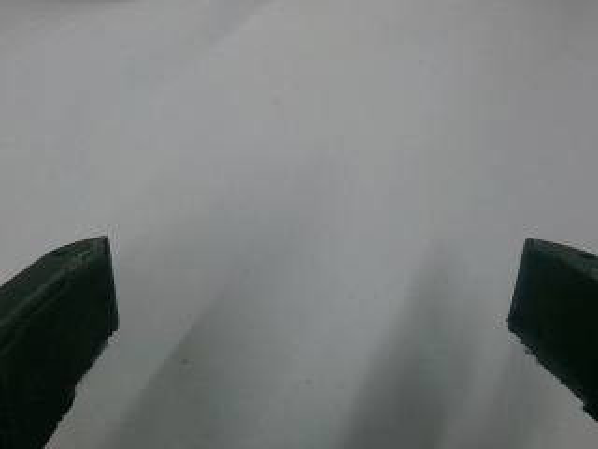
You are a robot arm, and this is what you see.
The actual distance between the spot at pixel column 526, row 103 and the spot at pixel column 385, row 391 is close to 14cm.
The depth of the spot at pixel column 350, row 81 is 18cm.
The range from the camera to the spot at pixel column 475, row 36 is 21cm.
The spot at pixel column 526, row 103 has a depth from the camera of 18cm.
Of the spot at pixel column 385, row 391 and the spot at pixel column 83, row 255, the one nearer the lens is the spot at pixel column 83, row 255.
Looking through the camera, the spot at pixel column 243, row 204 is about 14cm away.
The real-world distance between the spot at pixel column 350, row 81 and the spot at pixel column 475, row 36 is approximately 8cm.
